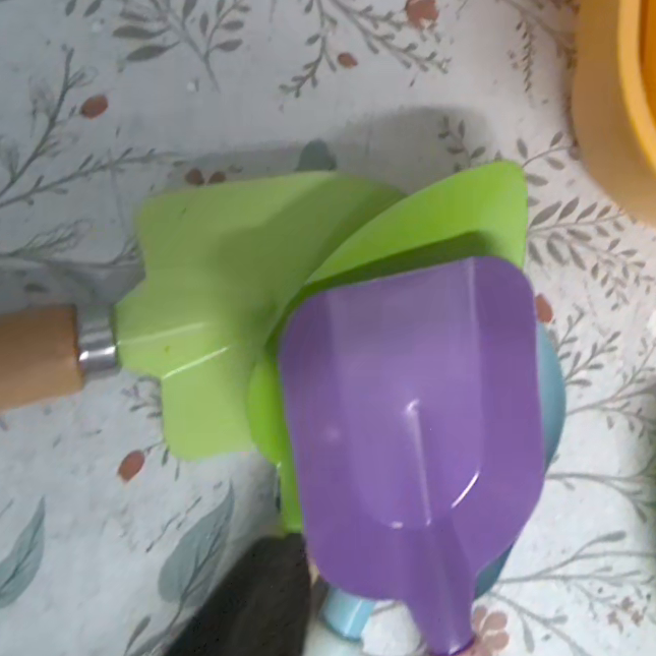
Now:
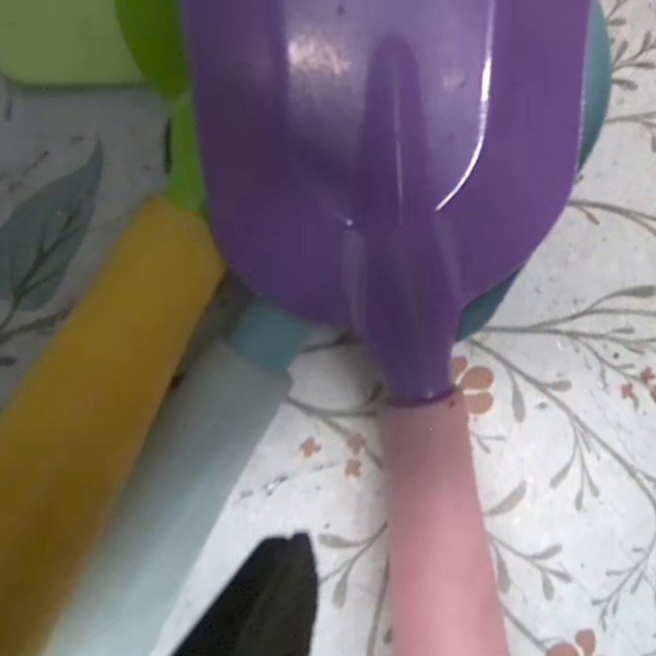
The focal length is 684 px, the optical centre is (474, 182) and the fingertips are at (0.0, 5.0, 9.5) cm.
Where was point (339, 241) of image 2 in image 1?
[390, 545]
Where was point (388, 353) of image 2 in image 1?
[425, 620]
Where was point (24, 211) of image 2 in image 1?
[187, 539]
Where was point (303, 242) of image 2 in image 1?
[367, 552]
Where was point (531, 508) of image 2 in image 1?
out of view
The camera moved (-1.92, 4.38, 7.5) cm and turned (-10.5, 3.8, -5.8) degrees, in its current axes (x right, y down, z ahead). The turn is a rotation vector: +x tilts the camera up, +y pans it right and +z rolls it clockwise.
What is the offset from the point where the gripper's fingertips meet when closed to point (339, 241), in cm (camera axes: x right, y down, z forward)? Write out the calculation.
Same point in image 1: (390, 545)
Lens distortion: small, but non-square pixels can throw off triangulation
Depth by eye: about 11.2 cm
Right of the camera = (x - centre x) * depth / focal length = (339 - 474) * 11.2 / 684 = -2.2 cm
Down from the camera = (y - centre y) * depth / focal length = (241 - 182) * 11.2 / 684 = 1.0 cm
From the fingertips = (right, down, depth) - fingertips = (-2.2, 1.0, 11.2) - (0.0, 5.0, 9.5) = (-2.2, -4.0, 1.7) cm
Is that point where the fingertips would close? no
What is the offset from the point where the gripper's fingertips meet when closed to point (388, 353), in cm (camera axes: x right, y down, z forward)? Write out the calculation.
Same point in image 1: (425, 620)
Lens distortion: small, but non-square pixels can throw off triangulation
Depth by eye: about 12.1 cm
Right of the camera: about -1.5 cm
Down from the camera: about 2.8 cm
From the fingertips = (right, down, depth) - fingertips = (-1.5, 2.8, 12.1) - (0.0, 5.0, 9.5) = (-1.5, -2.2, 2.6) cm
Is that point where the fingertips would close? no
